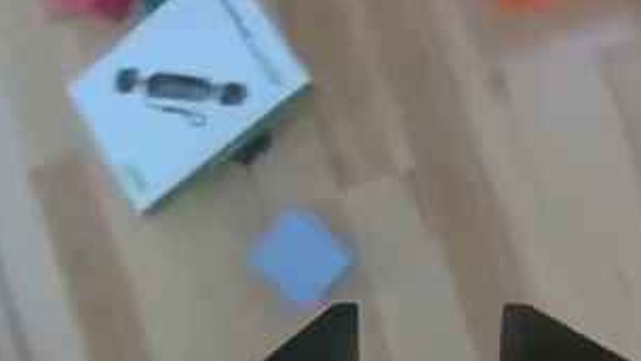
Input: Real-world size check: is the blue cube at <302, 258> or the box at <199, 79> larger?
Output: The box.
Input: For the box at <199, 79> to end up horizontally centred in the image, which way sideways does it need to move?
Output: Right.
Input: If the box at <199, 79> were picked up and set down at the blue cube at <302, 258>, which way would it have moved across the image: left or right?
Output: Right.
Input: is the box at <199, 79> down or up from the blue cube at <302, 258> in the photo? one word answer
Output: Up.
